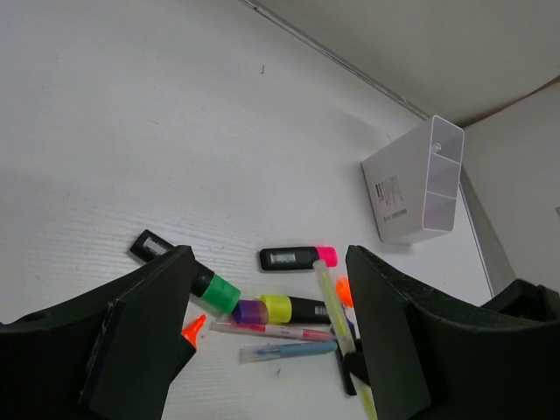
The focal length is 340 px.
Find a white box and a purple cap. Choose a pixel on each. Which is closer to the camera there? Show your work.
White box: pixel (413, 174), depth ≈ 47.8 cm
Purple cap: pixel (248, 311), depth ≈ 31.6 cm
Compare the depths: 31.6 < 47.8
Closer to the camera: purple cap
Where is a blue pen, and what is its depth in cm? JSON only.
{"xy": [257, 353], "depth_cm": 32.3}
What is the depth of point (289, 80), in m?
0.518
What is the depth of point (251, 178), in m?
0.401
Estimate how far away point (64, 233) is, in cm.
26.1
